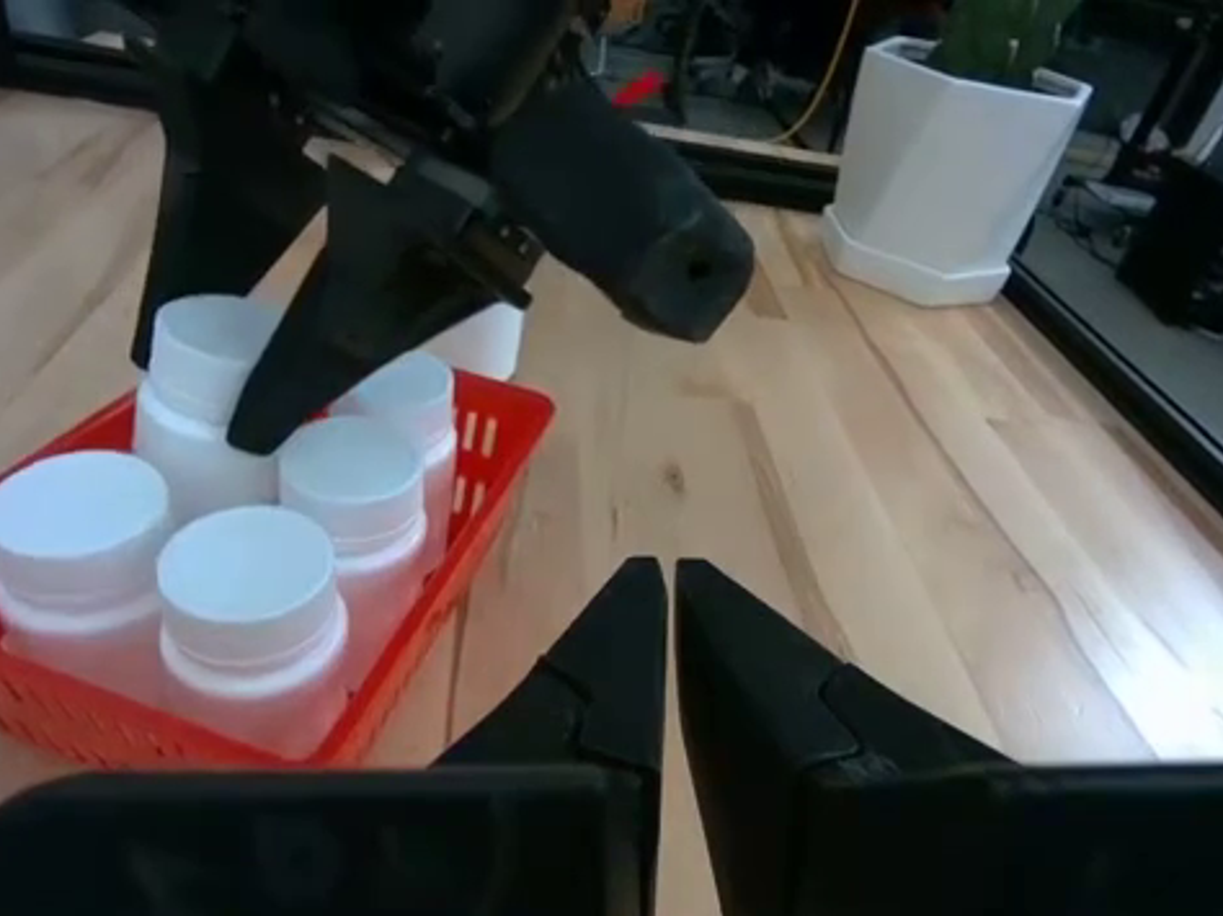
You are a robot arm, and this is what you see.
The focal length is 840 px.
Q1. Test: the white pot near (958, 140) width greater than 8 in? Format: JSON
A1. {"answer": false}

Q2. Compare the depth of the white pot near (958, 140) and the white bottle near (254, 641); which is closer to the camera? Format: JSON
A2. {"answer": "white bottle"}

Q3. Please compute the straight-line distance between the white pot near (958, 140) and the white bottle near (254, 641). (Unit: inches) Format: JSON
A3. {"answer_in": 19}

